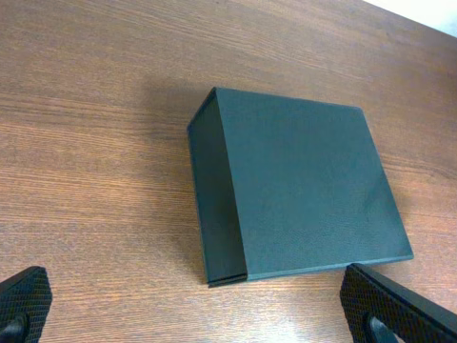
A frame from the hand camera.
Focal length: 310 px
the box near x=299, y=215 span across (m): 0.22
